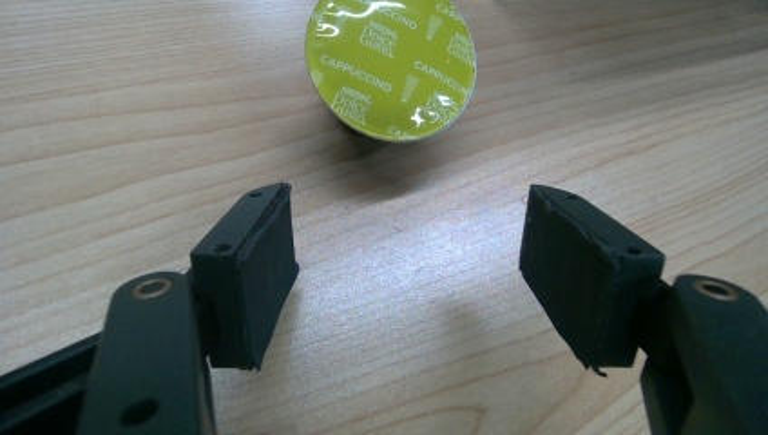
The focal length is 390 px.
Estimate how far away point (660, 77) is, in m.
0.196
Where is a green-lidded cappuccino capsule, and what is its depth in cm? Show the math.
Position in the image: (390, 49)
Endpoints: (308, 70), (475, 70)
Size in the image = 475 - 308 = 167 px
True size ≈ 5.1 cm
Distance from the camera = focal length × true size / size in the image = 390 × 5.1 / 167 = 11.9 cm
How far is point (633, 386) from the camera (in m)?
0.115
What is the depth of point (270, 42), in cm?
16.1
